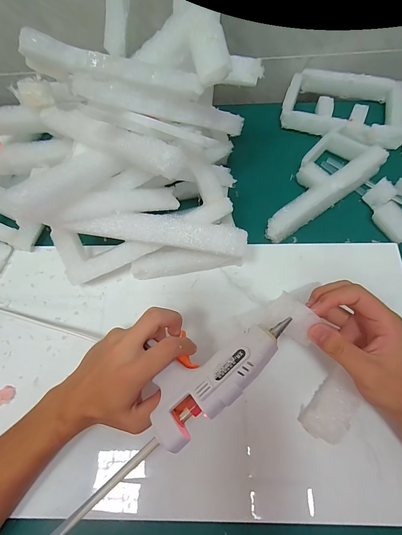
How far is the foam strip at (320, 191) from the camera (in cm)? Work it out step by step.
Edges: (266, 236), (386, 151)
True size ≈ 19.9 cm
Size in the image = √((386 − 266)² + (236 − 151)²) = 147 px
Focal length ≈ 300 px
Depth = focal length × true size / size in the image = 300 × 19.9 / 147 = 40.6 cm
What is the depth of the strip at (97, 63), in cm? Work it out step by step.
Edges: (18, 46), (198, 97)
True size ≈ 16.7 cm
Size in the image = √((198 − 18)² + (97 − 46)²) = 187 px
Depth = focal length × true size / size in the image = 300 × 16.7 / 187 = 26.8 cm
